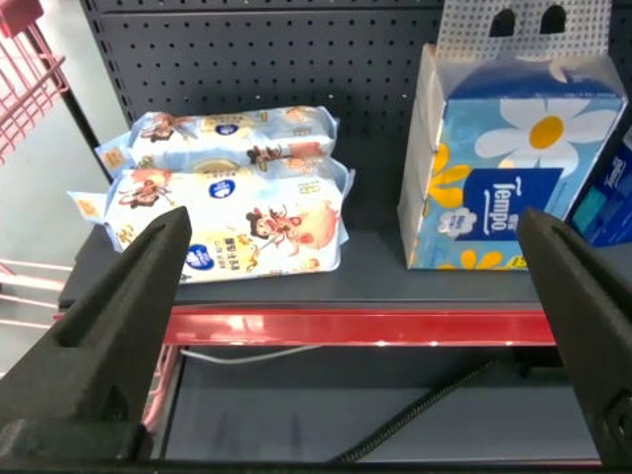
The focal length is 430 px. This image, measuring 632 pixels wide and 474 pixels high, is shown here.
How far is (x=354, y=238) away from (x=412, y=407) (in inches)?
16.77

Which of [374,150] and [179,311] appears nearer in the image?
[179,311]

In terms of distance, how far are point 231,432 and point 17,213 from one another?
35.47 inches

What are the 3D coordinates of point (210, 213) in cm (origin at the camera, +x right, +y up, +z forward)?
(-9.3, 2.0, 38.3)

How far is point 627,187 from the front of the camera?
426 millimetres

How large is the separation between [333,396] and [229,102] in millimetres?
530

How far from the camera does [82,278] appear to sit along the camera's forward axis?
0.452 m

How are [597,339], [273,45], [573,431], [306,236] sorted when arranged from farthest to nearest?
[573,431] > [273,45] > [306,236] > [597,339]

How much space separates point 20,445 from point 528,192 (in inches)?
15.47

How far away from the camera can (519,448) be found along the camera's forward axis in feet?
2.358

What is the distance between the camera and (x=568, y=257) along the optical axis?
10.5cm

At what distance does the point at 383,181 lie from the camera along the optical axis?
55.7 centimetres

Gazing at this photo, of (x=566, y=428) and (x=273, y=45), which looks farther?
(x=566, y=428)

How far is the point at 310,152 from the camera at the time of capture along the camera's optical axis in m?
0.459

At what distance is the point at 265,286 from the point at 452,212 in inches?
7.72

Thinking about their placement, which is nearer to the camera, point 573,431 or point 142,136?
point 142,136

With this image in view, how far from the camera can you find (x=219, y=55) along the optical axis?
0.549 m

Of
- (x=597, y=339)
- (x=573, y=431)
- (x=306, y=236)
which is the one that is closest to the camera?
(x=597, y=339)

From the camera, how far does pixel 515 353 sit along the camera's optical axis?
825 mm

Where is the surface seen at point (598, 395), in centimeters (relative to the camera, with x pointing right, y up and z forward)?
(5.7, -3.2, 8.8)

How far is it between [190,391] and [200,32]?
60.1cm

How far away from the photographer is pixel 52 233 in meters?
1.155

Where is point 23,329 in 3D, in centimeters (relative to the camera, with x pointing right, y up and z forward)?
(-59.7, -19.0, 88.6)
